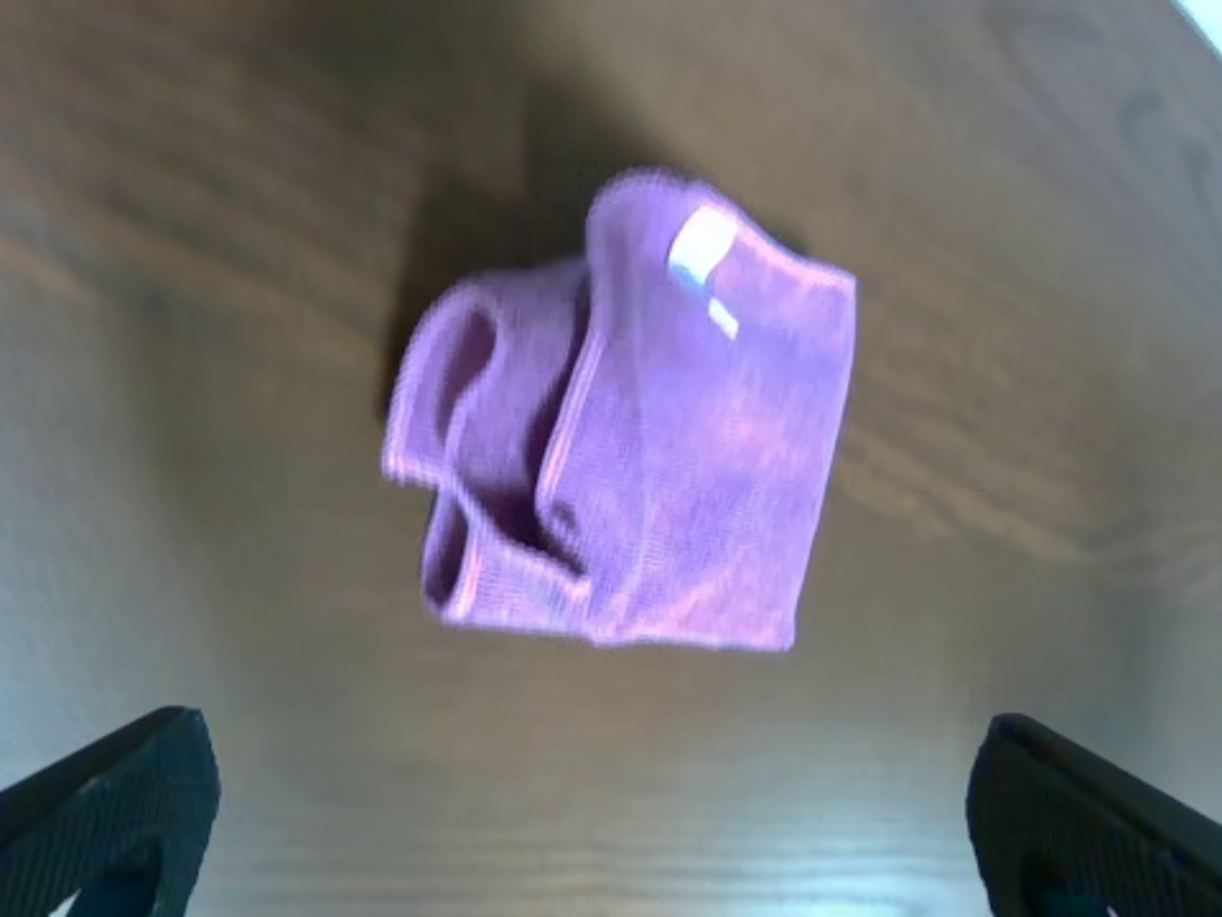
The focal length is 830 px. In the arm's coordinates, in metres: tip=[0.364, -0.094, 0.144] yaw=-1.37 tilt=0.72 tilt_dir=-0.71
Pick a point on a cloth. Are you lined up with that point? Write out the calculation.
Cloth: at (619, 396)
Spot straight below the gripper: (251, 564)
Offset right in the image ≈ 0.077 m
Offset up in the image ≈ 0.046 m
Image right, in the arm's axes = (cos(yaw), sin(yaw)) = (cos(-1.37), sin(-1.37)) = (0.199, -0.980)
Image up, in the arm's axes = (-sin(yaw), cos(yaw)) = (0.980, 0.199)
Move = offset right × image right + offset up × image up = 0.077 × (0.199, -0.980) + 0.046 × (0.980, 0.199) = (0.060, -0.066) m
Target = tip + move = (0.364, -0.094) + (0.060, -0.066) = (0.424, -0.160) m
Distance to move = √(0.060² + (-0.066)²) = 0.089 m
Lined up (within 0.02 m)? 0.089 ≥ 0.02, so no
